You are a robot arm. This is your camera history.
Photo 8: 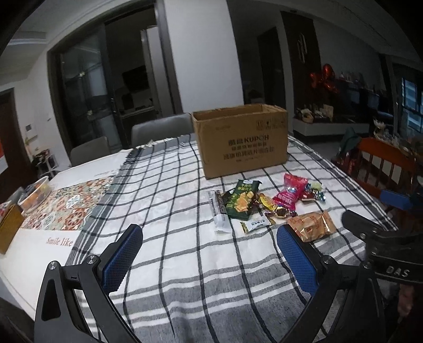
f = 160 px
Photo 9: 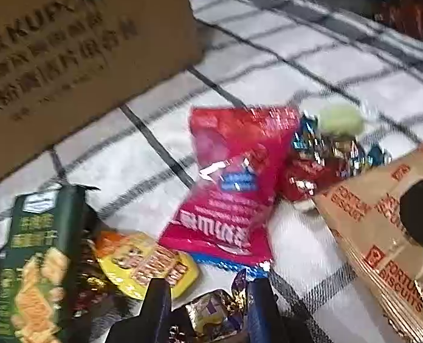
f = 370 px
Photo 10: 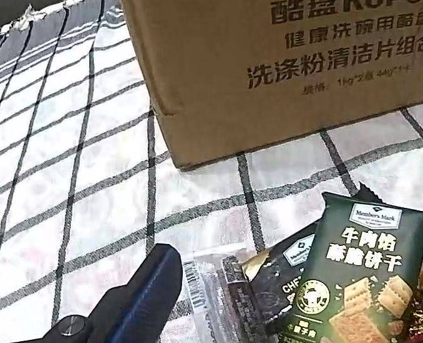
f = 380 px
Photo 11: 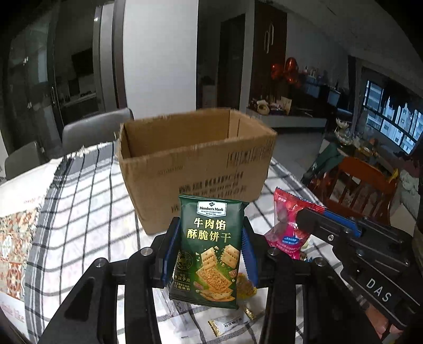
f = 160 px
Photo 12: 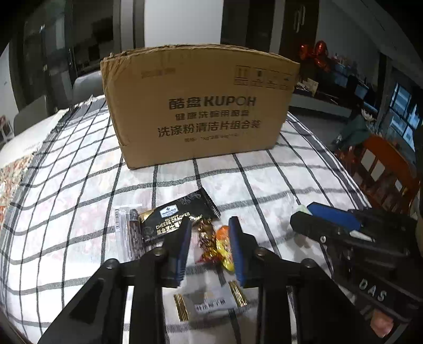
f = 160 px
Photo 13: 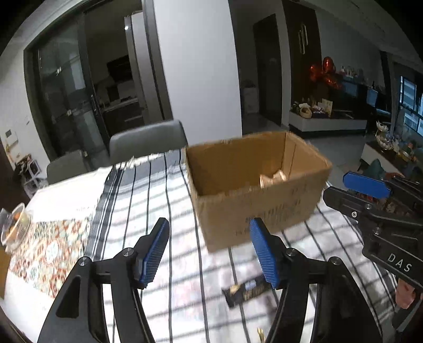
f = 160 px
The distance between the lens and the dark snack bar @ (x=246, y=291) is 21.0 centimetres.
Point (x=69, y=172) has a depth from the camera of 62.2 centimetres.
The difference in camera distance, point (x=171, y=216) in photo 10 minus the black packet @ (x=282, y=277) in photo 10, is 5.2 centimetres.
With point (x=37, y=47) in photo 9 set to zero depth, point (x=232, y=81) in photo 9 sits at 5.9 centimetres.
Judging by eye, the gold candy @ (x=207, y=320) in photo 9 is 12.4 centimetres from the camera.
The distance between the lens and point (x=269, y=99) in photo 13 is 270.7 centimetres.
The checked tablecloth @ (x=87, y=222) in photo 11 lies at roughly 26.1 centimetres from the camera.
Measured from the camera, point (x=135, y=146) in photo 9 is 23.2 centimetres away.
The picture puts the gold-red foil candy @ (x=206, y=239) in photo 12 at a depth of 13.5 centimetres.
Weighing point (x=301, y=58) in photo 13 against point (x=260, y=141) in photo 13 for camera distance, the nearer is point (x=260, y=141) in photo 13.
